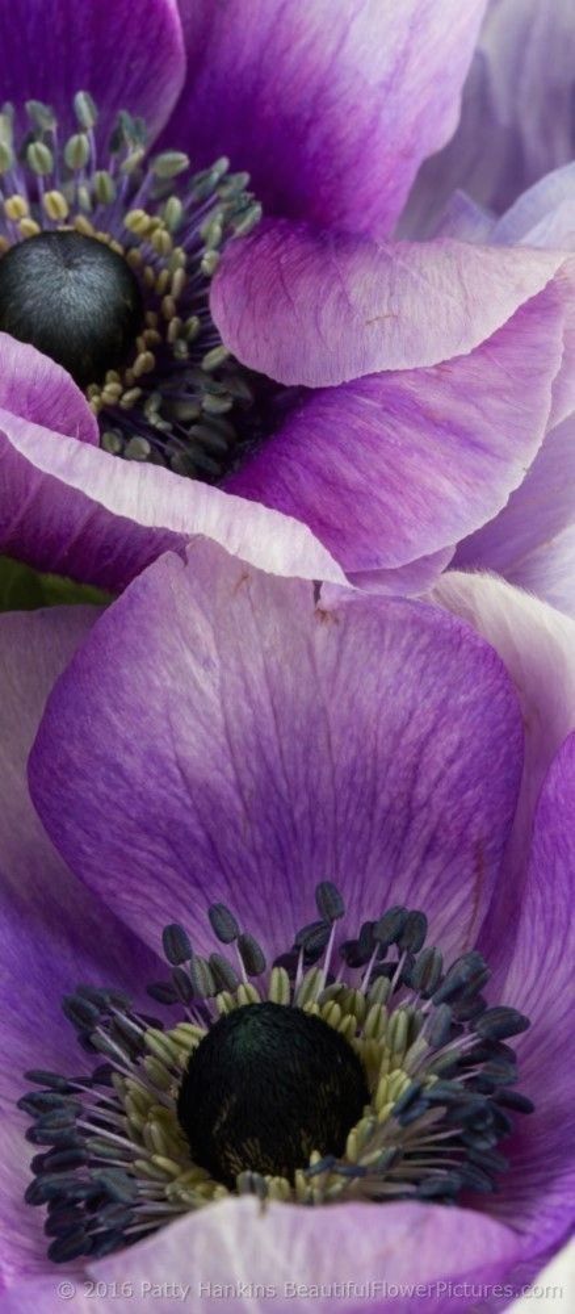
Determine the distance from the purple petal located at x=280, y=754 to the black velvety center located at x=269, y=1092. In m, please.
0.022

Determine the distance from the ring of stamen located at x=362, y=1004 to the spot at pixel x=549, y=711. In m, please.
0.024

Determine the distance from the spot at pixel x=159, y=71 to the spot at pixel x=453, y=25. In m, please.
0.023

For this image, determine the depth of the ring of stamen located at x=362, y=1004. In m, please.
0.205

what is distance of the black velvety center located at x=269, y=1092 to the camera
In m, please.
0.189

